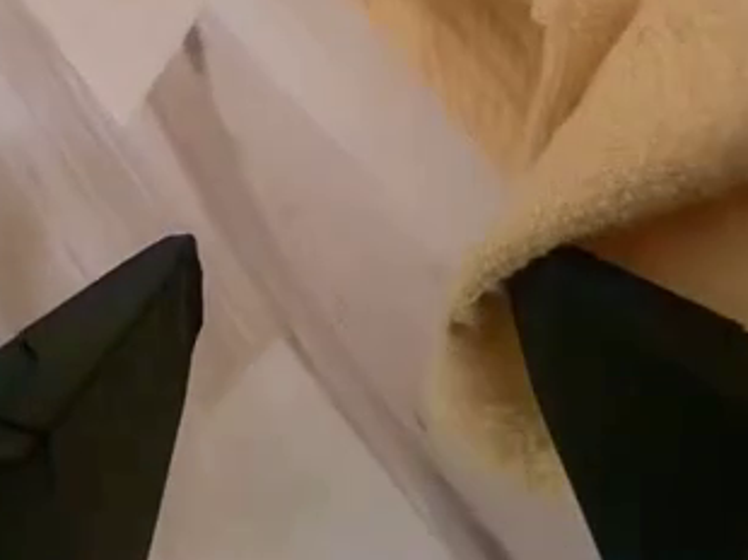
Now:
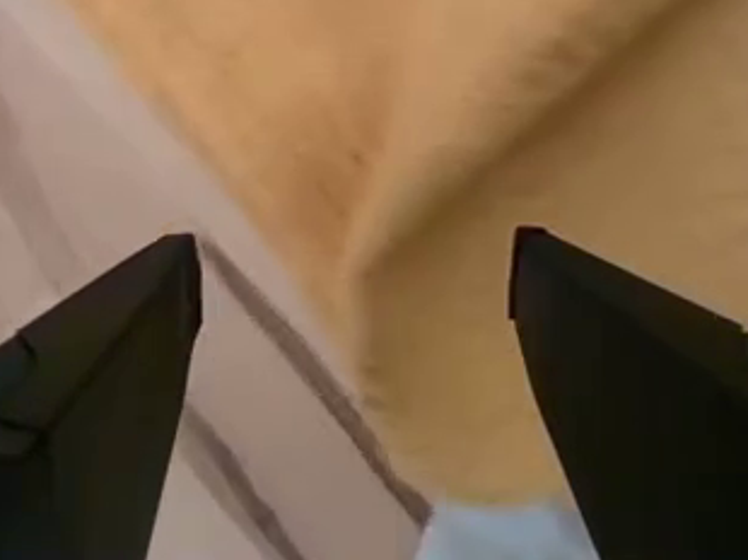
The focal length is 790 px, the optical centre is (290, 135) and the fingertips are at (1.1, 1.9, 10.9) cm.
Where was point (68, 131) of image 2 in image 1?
[293, 157]
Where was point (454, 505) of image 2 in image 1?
out of view
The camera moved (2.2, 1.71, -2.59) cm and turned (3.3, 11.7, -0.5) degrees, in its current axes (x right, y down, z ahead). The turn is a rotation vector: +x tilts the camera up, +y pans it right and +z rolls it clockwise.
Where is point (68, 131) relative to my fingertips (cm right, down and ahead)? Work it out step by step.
Match in image 1: (293, 157)
Lens distortion: small
With the camera's turn undone = (293, 157) rotated by (-3.3, -11.7, 0.5) degrees = (129, 203)
Parallax in y = 203 - 131 = 72 px
Pixels from centre = 203 - 135 = 68 px
Depth = (focal length × move down - pixels from centre × move ahead) / parallax = (790 × 1.71 - 68 × (-2.59)) / 72 = (1350.9 - (-176.12)) / 72 = 1527.02 / 72 = 21.2 cm
Right of the camera = (x - centre x) × depth / focal length = (68 - 290) × 21.2 / 790 = -6.0 cm
Down from the camera = (y - centre y) × depth / focal length = (131 - 135) × 21.2 / 790 = -0.1 cm
Offset = (right, down, depth) - fingertips = (-6.0, -0.1, 21.2) - (1.1, 1.9, 10.9) = (-7.1, -2.0, 10.3) cm
Between the fingers? no
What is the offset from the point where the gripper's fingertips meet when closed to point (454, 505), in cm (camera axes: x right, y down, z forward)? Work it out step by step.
Match in image 1: out of view, so can't triangulate
Estimated depth ≈ 16.1 cm
Right of the camera = (x - centre x) × depth / focal length = (454 - 290) × 16.1 / 790 = 3.3 cm
Down from the camera = (y - centre y) × depth / focal length = (505 - 135) × 16.1 / 790 = 7.5 cm
Offset = (right, down, depth) - fingertips = (3.3, 7.5, 16.1) - (1.1, 1.9, 10.9) = (2.2, 5.6, 5.2) cm
Between the fingers? no
